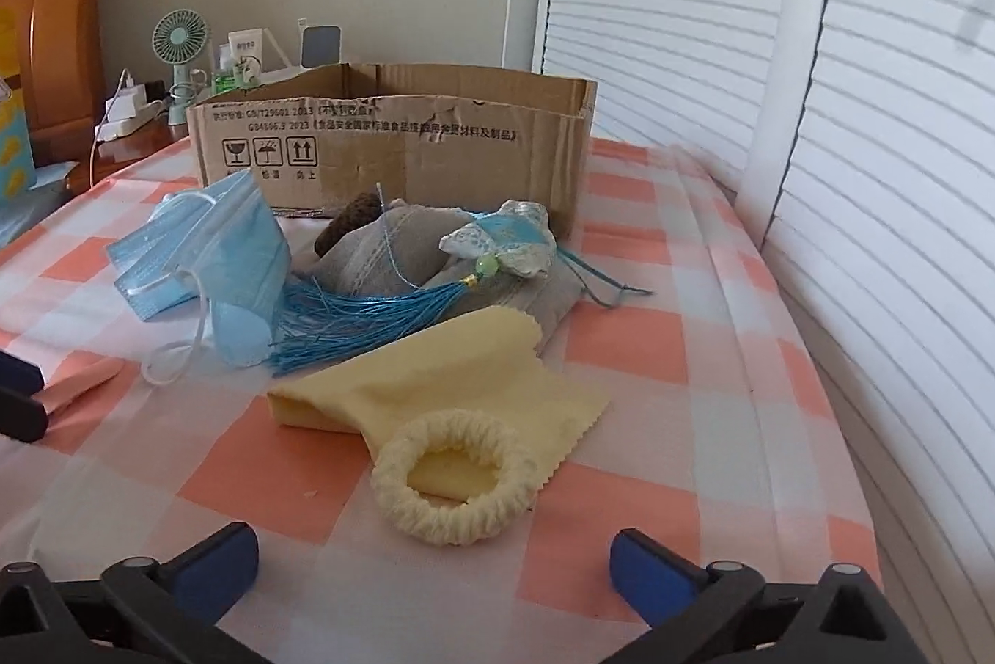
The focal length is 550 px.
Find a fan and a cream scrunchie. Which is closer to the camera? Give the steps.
Fan: at (179, 35), depth ≈ 69.4 cm
Cream scrunchie: at (476, 433), depth ≈ 17.2 cm
Comparison: 17.2 < 69.4
Closer: cream scrunchie
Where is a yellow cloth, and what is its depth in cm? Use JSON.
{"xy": [476, 360], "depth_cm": 19.2}
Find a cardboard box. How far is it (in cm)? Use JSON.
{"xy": [443, 135], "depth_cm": 27.6}
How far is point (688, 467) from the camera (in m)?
0.180
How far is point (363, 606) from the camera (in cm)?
14.0
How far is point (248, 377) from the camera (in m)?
0.212
